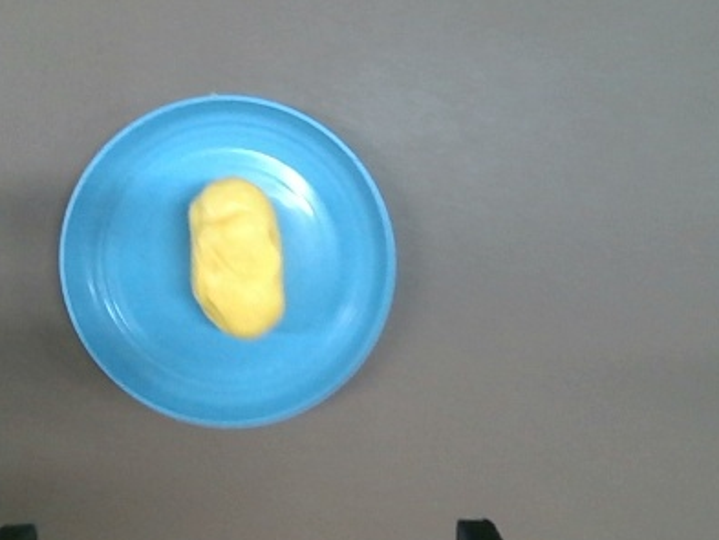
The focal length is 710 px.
Check whether the distance from the camera to the point at [174, 352] exceeds 30 in. Write 1 for yes and 0 for no.
0
Check whether the distance from the camera to the point at [467, 467] exceeds 30 in. Write 1 for yes and 0 for no.
0
Check whether the distance from the camera to the point at [326, 312] exceeds 10 in. Write 1 for yes and 0 for no.
1
Check whether the distance from the camera to the point at [663, 526] exceeds 40 in. Write 1 for yes and 0 for no.
0
